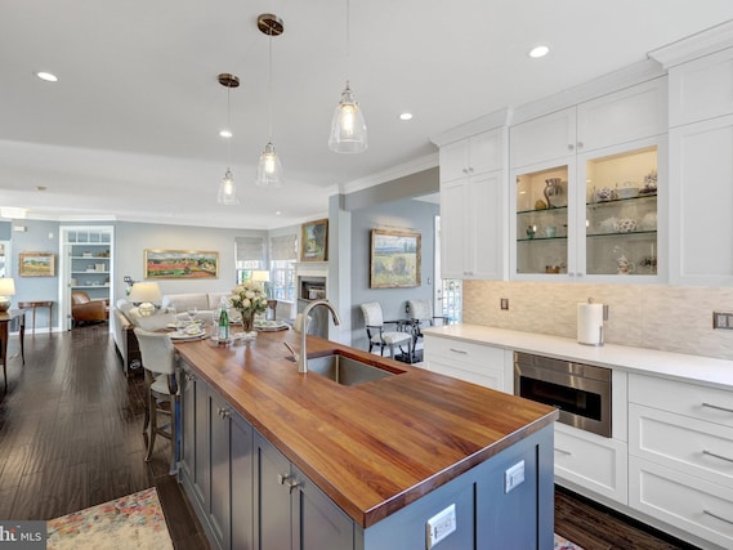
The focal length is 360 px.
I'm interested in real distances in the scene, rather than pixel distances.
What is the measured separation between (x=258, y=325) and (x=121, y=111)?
6.42 feet

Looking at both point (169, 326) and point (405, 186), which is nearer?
point (169, 326)

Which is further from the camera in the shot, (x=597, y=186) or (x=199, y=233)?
(x=199, y=233)

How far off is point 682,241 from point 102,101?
378 centimetres

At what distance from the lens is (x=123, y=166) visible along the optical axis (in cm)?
426

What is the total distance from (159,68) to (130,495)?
2694 mm

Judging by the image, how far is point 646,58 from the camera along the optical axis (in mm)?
2052

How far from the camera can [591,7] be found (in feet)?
5.42

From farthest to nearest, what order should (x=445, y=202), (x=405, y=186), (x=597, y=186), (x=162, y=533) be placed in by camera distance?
(x=405, y=186), (x=445, y=202), (x=597, y=186), (x=162, y=533)

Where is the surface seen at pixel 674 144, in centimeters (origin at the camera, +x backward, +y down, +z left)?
(-200, -72, -171)

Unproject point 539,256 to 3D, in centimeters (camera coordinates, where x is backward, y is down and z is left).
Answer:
(-274, -14, -131)

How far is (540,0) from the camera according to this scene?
1.61 meters

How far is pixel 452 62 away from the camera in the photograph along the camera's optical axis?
210 centimetres

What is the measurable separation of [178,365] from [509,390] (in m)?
2.26

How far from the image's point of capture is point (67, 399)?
4.07m

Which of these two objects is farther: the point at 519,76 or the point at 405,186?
the point at 405,186

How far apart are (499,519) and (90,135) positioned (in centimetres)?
403

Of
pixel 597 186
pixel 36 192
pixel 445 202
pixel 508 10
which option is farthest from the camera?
pixel 36 192

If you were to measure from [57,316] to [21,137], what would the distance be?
7.19 m

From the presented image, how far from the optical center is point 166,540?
2.01m

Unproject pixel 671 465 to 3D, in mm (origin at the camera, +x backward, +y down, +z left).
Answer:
(-1852, 981, -1572)

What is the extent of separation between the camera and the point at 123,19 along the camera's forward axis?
1.73m

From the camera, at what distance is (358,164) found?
411 cm
